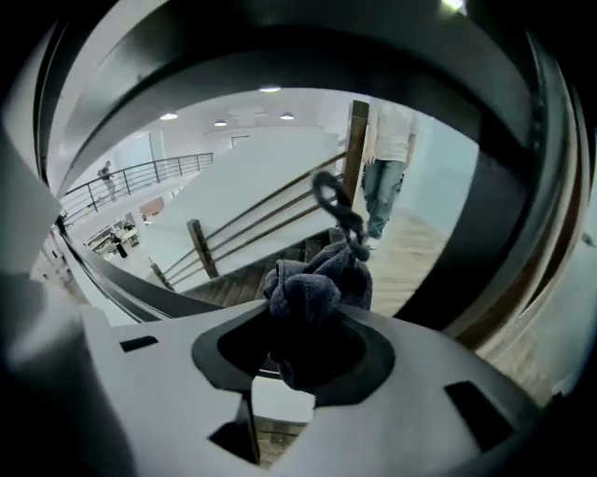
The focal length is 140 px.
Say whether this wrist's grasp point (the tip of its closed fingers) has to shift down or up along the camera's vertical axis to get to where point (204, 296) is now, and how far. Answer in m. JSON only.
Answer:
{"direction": "down", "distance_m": 0.888}

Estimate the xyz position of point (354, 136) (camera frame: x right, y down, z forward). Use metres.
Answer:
(0.503, -0.881, 1.045)

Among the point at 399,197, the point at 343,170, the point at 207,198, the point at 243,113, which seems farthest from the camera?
the point at 243,113

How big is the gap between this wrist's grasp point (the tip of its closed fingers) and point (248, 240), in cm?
183.6

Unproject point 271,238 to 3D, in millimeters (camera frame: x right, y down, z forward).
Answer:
(-331, 39, 1758)

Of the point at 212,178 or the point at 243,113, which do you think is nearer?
the point at 212,178

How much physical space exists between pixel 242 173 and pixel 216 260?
4.775ft

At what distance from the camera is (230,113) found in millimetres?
4292

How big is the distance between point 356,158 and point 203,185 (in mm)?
1770

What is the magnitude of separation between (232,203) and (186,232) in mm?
1116

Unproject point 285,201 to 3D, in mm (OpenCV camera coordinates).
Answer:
(-134, -376, 1518)

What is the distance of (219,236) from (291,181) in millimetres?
1286

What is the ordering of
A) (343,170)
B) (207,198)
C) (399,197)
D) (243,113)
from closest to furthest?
(343,170) < (207,198) < (399,197) < (243,113)

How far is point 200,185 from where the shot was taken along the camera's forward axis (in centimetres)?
153.2

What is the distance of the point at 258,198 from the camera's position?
153.5 cm

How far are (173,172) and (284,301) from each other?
7.41 m

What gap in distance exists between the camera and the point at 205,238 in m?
1.93

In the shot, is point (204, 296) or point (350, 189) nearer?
point (350, 189)

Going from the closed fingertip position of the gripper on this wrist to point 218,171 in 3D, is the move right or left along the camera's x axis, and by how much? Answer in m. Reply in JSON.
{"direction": "left", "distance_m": 0.916}

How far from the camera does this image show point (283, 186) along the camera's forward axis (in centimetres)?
142.5

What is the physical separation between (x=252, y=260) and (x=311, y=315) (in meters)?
2.03

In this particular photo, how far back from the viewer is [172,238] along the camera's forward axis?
2.02 meters

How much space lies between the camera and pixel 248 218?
5.480 ft

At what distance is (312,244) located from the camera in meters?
1.52

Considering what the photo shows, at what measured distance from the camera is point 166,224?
6.160 feet

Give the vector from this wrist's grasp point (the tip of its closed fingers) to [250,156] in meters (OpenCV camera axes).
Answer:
(-0.493, -0.883, 1.219)
